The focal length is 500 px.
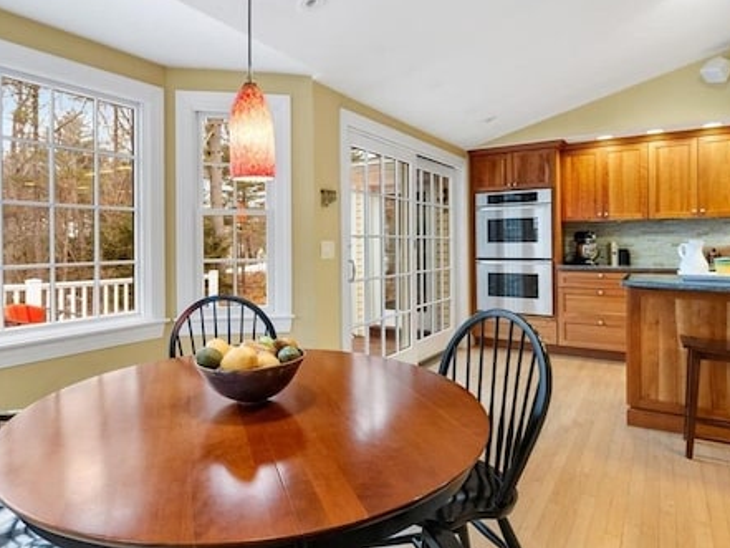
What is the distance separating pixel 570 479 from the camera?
2.82 meters

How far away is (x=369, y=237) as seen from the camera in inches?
165

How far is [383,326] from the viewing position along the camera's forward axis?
4.38m

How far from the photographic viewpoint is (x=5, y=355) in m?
2.16

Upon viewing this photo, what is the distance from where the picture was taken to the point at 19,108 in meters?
2.29

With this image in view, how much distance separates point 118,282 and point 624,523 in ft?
9.18

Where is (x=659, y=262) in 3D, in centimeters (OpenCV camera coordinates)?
(312, -14, 582)

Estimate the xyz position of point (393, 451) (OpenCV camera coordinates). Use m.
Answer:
(0.05, 0.38, 1.12)

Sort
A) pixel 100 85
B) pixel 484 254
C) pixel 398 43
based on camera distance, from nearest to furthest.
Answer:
pixel 100 85 → pixel 398 43 → pixel 484 254

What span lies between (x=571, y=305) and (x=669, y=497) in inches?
122

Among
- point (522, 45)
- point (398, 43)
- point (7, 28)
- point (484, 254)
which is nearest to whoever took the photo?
point (7, 28)

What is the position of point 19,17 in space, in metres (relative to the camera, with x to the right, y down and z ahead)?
(-1.66, -1.23, 2.16)

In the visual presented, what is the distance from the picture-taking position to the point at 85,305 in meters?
2.66

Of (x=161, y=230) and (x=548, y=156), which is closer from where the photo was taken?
(x=161, y=230)

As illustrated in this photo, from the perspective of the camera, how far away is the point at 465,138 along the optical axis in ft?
18.0

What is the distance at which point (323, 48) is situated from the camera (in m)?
2.86

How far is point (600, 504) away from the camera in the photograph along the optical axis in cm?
257

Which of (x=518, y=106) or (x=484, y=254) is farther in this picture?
(x=484, y=254)

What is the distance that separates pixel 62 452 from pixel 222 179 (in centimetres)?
230

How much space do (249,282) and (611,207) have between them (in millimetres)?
4231

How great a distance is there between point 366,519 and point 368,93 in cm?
331

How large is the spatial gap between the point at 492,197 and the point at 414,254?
1593 millimetres

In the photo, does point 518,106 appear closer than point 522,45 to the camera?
No
